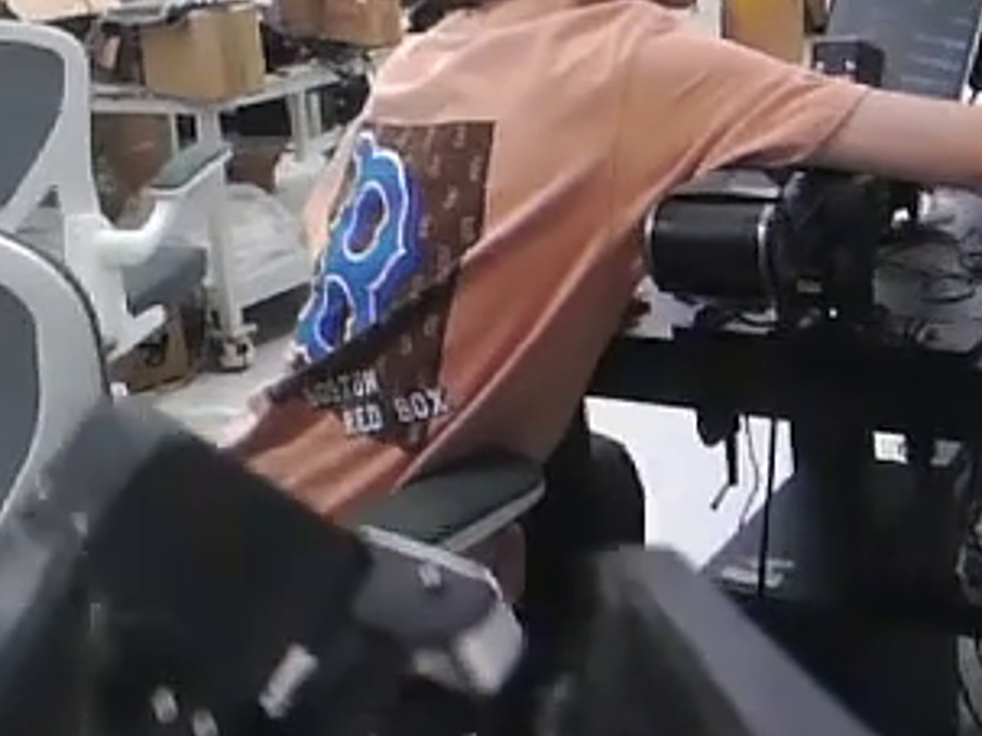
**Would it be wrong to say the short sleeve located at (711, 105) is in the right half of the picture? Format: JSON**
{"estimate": "no"}

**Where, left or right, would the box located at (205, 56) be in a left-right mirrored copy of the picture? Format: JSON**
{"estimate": "right"}

